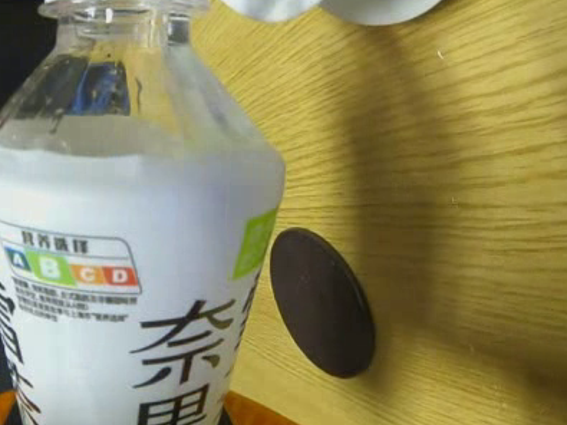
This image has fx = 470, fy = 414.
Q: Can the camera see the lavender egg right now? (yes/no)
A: No
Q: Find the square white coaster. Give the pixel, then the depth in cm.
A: I don't see the square white coaster anywhere in the frame.
Q: Can you tell how far point (x=71, y=94) is from the camera? (in cm) Reply in plain English.
A: From where the picture was taken, point (x=71, y=94) is about 6.8 cm away.
Q: how far is it point (x=490, y=124) to the coaster at (x=322, y=300)
(in cm) Reply in plain English.
A: From point (x=490, y=124) to the coaster at (x=322, y=300) it is 16.4 cm.
